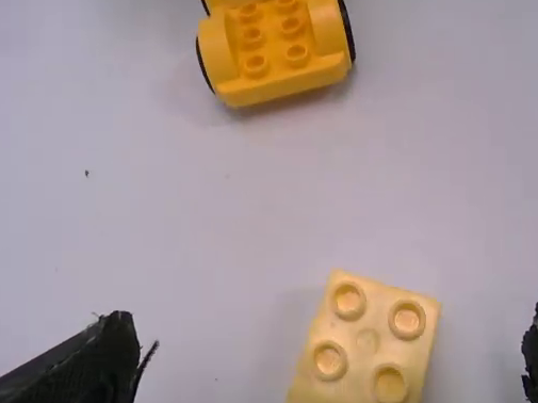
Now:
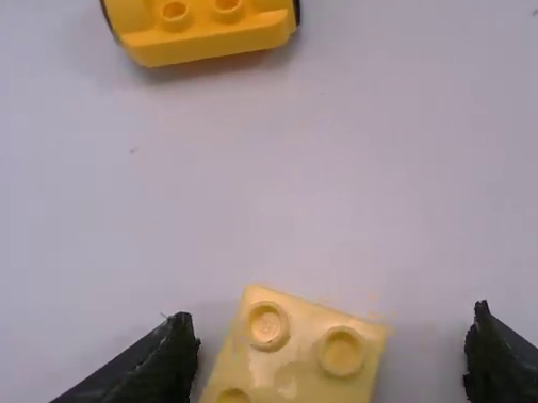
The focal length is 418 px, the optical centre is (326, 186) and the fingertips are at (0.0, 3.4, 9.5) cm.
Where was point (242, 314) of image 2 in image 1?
[328, 292]
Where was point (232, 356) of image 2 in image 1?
[322, 323]
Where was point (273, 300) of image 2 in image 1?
[352, 280]
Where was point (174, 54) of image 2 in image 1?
[256, 96]
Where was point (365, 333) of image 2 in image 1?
[425, 303]
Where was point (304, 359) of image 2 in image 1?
[378, 324]
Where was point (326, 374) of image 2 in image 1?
[395, 335]
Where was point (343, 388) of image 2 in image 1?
[409, 345]
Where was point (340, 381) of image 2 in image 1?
[407, 340]
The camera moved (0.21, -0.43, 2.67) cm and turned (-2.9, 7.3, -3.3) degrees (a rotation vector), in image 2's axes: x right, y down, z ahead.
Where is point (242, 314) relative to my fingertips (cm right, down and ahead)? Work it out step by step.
Match in image 1: (328, 292)
Lens distortion: small
With the camera's turn undone = (328, 292) rotated by (2.9, -7.3, 3.3) degrees = (269, 269)
Shift in y = 269 - 314 = -45 px
Pixels from centre = 269 - 186 = 83 px
Depth = (focal length * move down - pixels from centre * move ahead) / shift = (418 * (-0.43) - 83 * 2.67) / (-45) = (-179.74 - 221.61) / (-45) = -401.35 / (-45) = 8.9 cm
Right of the camera = (x - centre x) * depth / focal length = (242 - 326) * 8.9 / 418 = -1.8 cm
Down from the camera = (y - centre y) * depth / focal length = (314 - 186) * 8.9 / 418 = 2.7 cm
Offset = (right, down, depth) - fingertips = (-1.8, 2.7, 8.9) - (0.0, 3.4, 9.5) = (-1.8, -0.7, -0.6) cm
If I closed now, would that point be between the fingertips? yes
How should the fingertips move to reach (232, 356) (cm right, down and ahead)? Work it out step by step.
Match in image 1: (322, 323)
Lens distortion: small
With the camera's turn undone = (322, 323) rotated by (2.9, -7.3, 3.3) degrees = (262, 299)
Shift in y = 299 - 356 = -57 px
Pixels from centre = 299 - 186 = 113 px
Depth = (focal length * move down - pixels from centre * move ahead) / shift = (418 * (-0.43) - 113 * 2.67) / (-57) = (-179.74 - 301.71) / (-57) = -481.45 / (-57) = 8.4 cm
Right of the camera = (x - centre x) * depth / focal length = (232 - 326) * 8.4 / 418 = -1.9 cm
Down from the camera = (y - centre y) * depth / focal length = (356 - 186) * 8.4 / 418 = 3.4 cm
Offset = (right, down, depth) - fingertips = (-1.9, 3.4, 8.4) - (0.0, 3.4, 9.5) = (-1.9, 0.0, -1.1) cm
If I closed now, would that point be between the fingertips? yes
